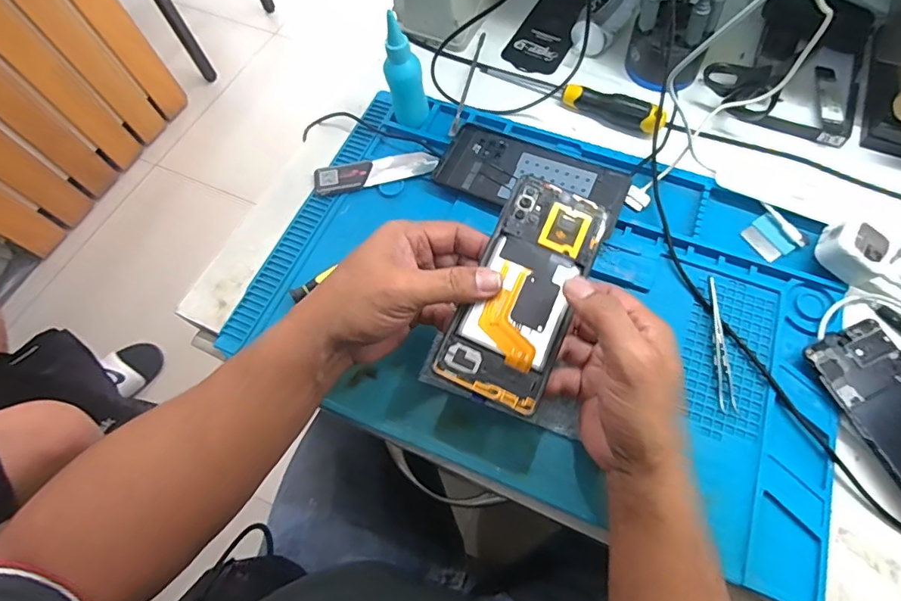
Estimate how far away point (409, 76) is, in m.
0.454
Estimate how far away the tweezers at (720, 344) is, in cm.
40.2
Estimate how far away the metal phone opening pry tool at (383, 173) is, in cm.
49.2
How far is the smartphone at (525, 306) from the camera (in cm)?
34.9
